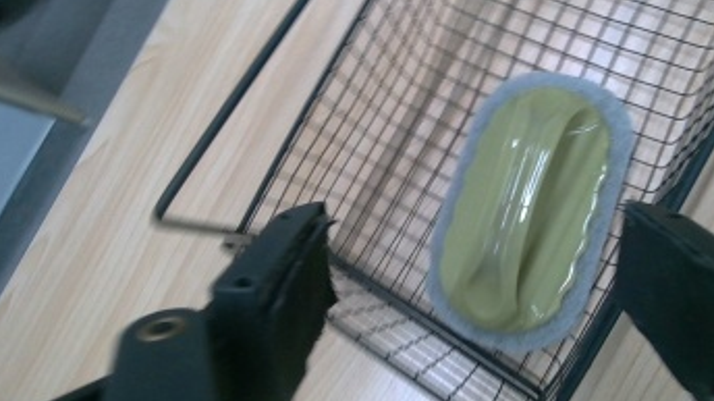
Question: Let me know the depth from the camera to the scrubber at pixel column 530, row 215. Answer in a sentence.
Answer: The estimated depth of the scrubber at pixel column 530, row 215 from the camera is 19.4cm.

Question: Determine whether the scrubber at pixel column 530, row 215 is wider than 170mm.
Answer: Nope

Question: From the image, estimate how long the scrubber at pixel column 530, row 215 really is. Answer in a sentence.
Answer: The object referred to as the scrubber at pixel column 530, row 215 is roughly 13.1cm long.

